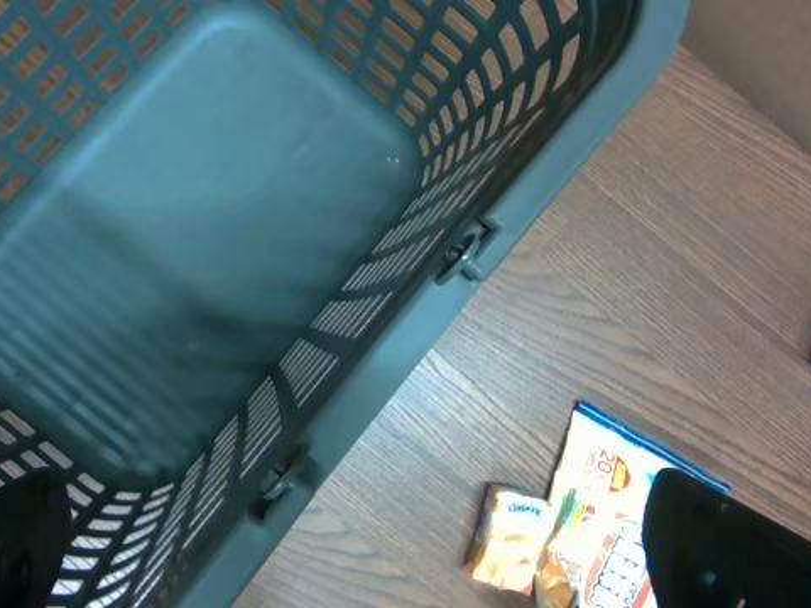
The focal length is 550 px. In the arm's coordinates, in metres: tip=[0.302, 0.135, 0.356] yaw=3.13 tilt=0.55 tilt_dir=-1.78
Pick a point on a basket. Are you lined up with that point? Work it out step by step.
Basket: at (169, 208)
Spot straight below the gripper: (311, 429)
Gap right in the picture ≈ -0.102 m
Gap up in the picture ≈ 0.140 m
Picture right, in the arm's axes = (cos(yaw), sin(yaw)) = (cos(3.13), sin(3.13)) = (-1.000, 0.012)
Picture up, in the arm's axes = (-sin(yaw), cos(yaw)) = (-0.012, -1.000)
Move = gap right · picture right + gap up · picture up = -0.102 · (-1.000, 0.012) + 0.140 · (-0.012, -1.000) = (0.100, -0.141) m
New position = tip + move = (0.302, 0.135) + (0.100, -0.141) = (0.402, -0.006) m
Length of the move = √(0.100² + (-0.141)²) = 0.173 m
Lined up (within 0.02 m)? 0.173 ≥ 0.02, so no
